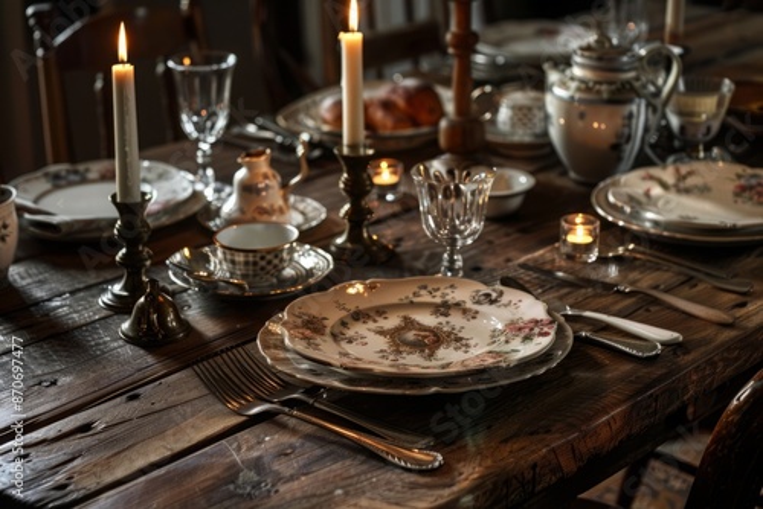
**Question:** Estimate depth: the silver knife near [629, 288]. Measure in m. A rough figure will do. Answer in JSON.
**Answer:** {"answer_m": 1.8}

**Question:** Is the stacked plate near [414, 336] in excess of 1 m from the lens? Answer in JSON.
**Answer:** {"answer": true}

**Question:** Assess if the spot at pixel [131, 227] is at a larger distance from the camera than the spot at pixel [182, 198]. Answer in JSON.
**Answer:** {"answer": false}

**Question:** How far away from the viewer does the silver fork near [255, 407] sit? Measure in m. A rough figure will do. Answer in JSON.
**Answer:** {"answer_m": 1.5}

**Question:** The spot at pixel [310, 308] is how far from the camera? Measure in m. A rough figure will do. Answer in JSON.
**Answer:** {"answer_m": 1.6}

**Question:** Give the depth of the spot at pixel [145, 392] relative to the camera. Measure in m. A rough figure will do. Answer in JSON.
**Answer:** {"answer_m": 1.6}

